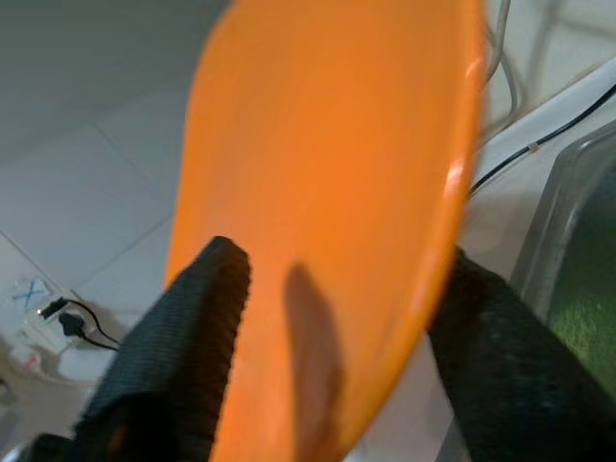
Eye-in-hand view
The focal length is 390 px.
Q1. Depth order question: does the spot at pixel (505,64) come after the spot at pixel (597,174) going away from the camera? (Y/N)
A1. Y

Q2. Is the camera closer to the spot at pixel (549,204) than to the spot at pixel (295,326)? (Y/N)
A2. N

Q3. Is the gap between the camera and the spot at pixel (219,351) smaller than 3.6 cm? (Y/N)
A3. N

Q4. How far away from the viewer does the spot at pixel (562,280) sit? Use cm.
A4. About 27 cm

Q5. how far between the spot at pixel (295,326) and the spot at pixel (219,351)
Use cm.
A5. About 5 cm

